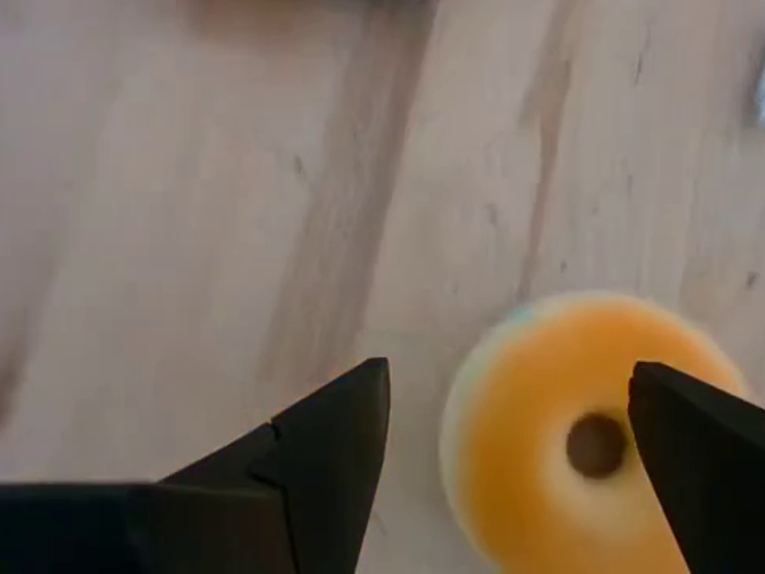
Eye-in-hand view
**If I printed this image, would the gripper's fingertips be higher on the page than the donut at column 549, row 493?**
yes

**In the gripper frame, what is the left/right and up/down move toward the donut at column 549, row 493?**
1.3 centimeters to the right, 3.9 centimeters down

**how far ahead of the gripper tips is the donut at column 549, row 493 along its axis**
1.0 centimeters

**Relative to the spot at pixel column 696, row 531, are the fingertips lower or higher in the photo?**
higher

